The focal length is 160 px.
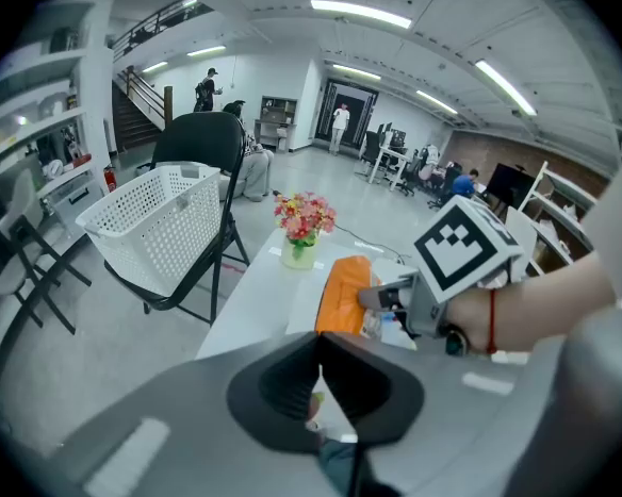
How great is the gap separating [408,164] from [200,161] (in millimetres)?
3716

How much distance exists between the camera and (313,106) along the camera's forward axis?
151.75 inches

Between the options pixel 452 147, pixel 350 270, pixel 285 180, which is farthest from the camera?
pixel 452 147

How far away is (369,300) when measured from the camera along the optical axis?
0.196 m

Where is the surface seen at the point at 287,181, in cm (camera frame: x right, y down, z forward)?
(-33.2, -92.3, 210.9)

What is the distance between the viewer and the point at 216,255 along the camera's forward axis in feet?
1.597

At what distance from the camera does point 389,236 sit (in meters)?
1.575

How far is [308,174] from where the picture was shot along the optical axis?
2.546 meters

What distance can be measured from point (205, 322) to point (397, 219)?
2263 mm

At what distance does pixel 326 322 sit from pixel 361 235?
134.8 centimetres

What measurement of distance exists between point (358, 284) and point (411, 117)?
604.4 centimetres

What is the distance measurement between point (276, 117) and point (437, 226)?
442.1 centimetres

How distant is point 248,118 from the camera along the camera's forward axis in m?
3.189

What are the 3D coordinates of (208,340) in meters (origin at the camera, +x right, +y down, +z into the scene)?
(-0.207, 0.182, 0.265)

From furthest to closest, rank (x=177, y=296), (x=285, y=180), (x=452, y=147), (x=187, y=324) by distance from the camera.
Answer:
(x=452, y=147)
(x=285, y=180)
(x=187, y=324)
(x=177, y=296)

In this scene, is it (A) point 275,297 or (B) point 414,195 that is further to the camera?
(B) point 414,195

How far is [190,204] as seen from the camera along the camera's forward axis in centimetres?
33.0

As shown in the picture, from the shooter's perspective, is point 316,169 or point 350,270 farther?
point 316,169

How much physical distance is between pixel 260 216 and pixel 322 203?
43.89 inches

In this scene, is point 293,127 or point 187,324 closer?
point 187,324

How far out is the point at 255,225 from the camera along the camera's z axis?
1270 millimetres

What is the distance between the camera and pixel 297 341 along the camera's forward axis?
8.5cm

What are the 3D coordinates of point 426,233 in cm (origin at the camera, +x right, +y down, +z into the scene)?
(10.2, -1.4, 12.2)
